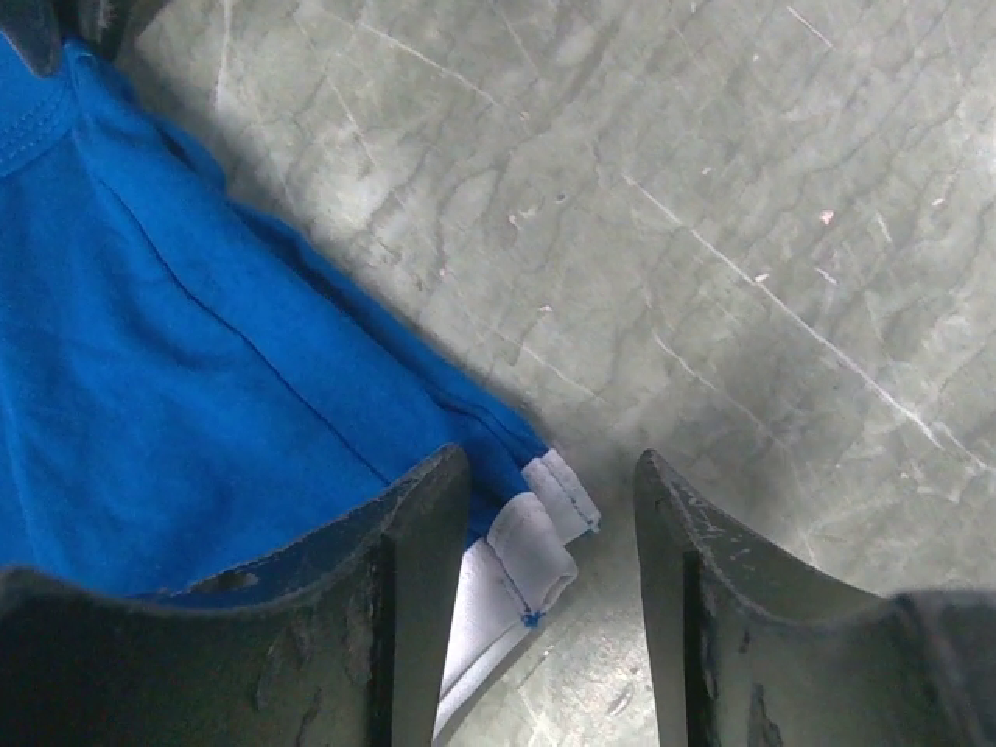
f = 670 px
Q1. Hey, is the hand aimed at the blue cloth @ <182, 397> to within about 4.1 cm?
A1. Nope

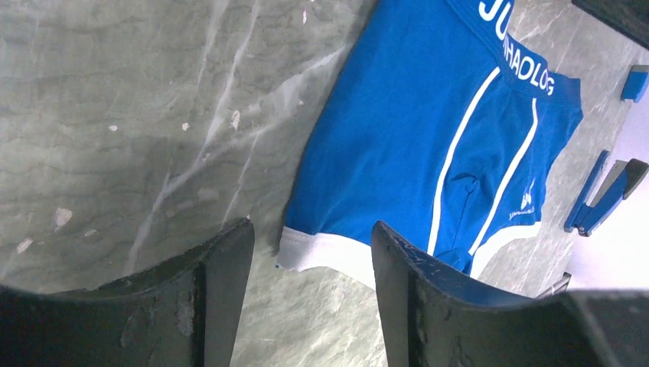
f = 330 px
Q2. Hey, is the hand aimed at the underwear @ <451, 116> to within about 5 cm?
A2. Nope

